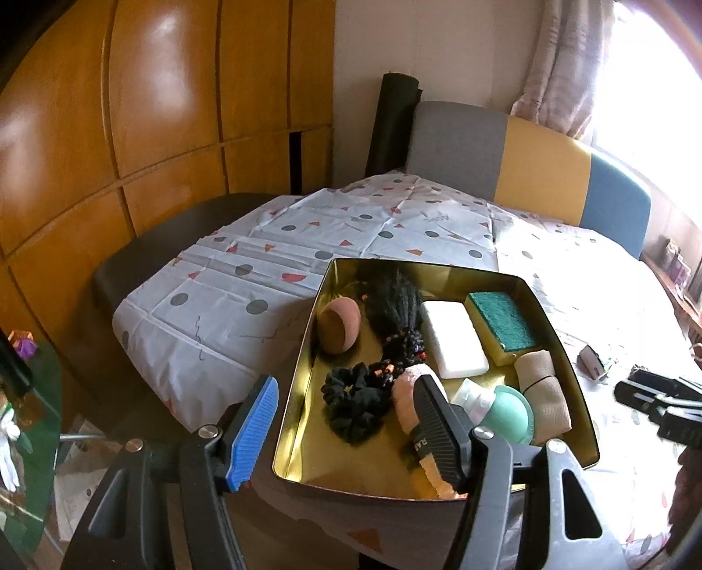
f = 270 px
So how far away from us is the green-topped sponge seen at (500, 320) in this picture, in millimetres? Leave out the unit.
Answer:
284
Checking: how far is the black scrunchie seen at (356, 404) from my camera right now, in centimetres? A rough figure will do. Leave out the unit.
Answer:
21
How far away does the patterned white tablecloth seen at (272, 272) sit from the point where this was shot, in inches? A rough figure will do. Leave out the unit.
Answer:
16
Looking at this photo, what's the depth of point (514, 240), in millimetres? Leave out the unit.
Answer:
540
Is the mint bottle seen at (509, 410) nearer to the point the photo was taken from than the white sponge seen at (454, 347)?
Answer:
Yes
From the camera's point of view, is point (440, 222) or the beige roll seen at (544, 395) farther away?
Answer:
point (440, 222)
